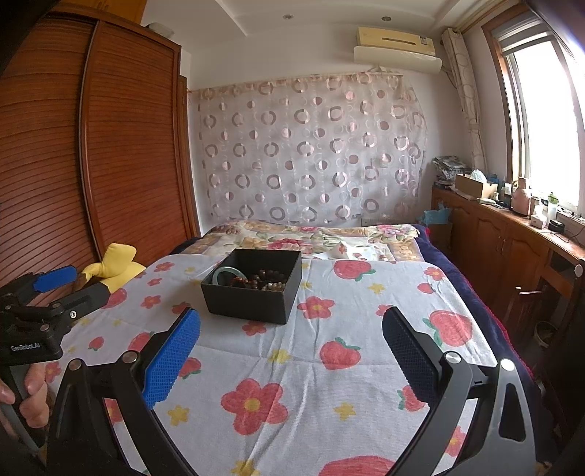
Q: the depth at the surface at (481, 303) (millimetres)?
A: 609 mm
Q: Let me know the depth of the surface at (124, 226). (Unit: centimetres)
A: 84.3 cm
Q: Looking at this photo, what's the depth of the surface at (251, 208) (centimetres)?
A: 226.6 cm
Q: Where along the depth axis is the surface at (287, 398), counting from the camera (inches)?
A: 7.5 in
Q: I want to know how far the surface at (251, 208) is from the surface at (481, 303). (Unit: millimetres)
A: 2099 mm
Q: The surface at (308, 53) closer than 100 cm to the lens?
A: No
